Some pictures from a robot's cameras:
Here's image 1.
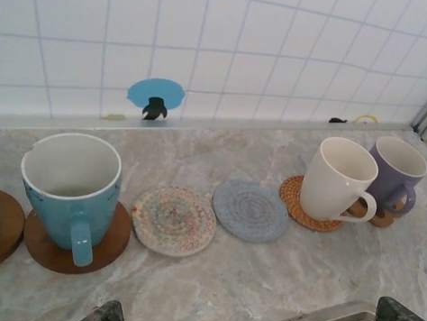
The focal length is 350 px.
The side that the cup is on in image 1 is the right.
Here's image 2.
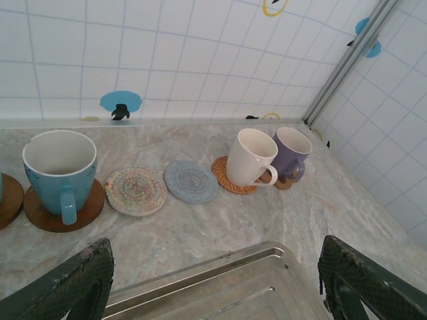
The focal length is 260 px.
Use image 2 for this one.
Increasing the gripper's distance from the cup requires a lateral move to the right.
